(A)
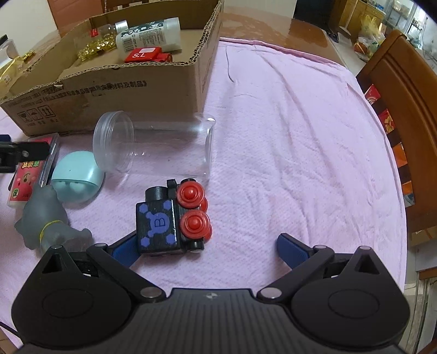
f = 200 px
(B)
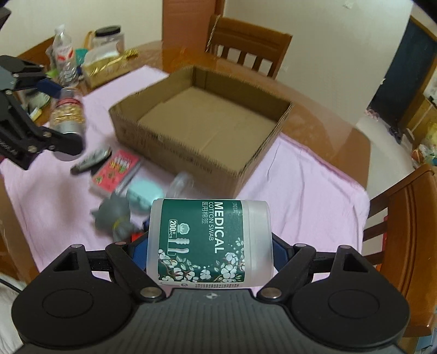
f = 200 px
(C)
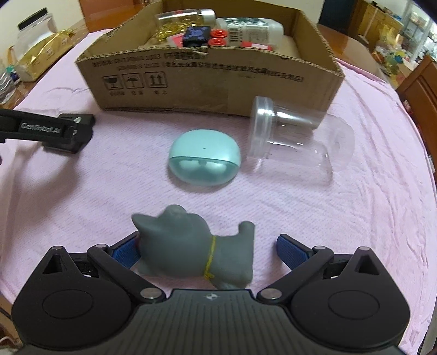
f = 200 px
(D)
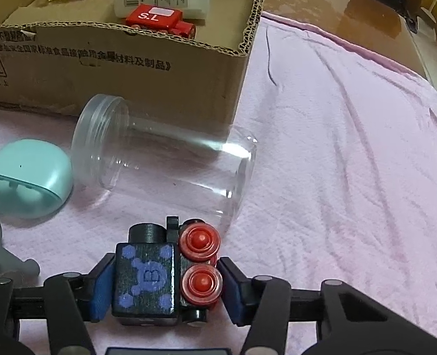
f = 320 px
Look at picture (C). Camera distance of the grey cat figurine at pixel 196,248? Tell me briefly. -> I'd estimate 10.7 centimeters.
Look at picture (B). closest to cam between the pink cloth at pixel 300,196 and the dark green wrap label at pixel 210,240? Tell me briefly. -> The dark green wrap label sits closer.
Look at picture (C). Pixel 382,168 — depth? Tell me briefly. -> I'd estimate 17.8 centimeters.
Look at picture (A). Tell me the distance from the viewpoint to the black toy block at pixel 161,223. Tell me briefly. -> Close to 12.8 centimeters.
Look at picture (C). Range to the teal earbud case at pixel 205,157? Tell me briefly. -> Somewhere near 15.7 centimeters.
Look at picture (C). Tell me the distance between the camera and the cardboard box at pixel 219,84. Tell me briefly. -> Estimated at 16.2 centimeters.
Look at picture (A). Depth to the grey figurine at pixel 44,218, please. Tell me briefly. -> It's 11.3 centimeters away.
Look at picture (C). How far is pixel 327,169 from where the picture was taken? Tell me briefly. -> 17.7 centimeters or so.
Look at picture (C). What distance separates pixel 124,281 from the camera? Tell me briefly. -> I'd say 6.1 centimeters.
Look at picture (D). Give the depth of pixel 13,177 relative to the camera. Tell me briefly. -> It's about 15.2 centimeters away.
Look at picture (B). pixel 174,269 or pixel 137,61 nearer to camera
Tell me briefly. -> Pixel 174,269 sits closer.
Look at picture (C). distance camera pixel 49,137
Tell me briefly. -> It's about 11.6 centimeters away.
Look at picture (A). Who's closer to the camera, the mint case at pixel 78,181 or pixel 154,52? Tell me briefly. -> Pretty sure it's the mint case at pixel 78,181.
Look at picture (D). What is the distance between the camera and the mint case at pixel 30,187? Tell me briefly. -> About 15.3 centimeters from the camera.
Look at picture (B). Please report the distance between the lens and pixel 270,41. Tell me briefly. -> It's 68.6 centimeters away.
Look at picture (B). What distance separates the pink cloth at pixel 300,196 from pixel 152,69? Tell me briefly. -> About 55.9 centimeters.
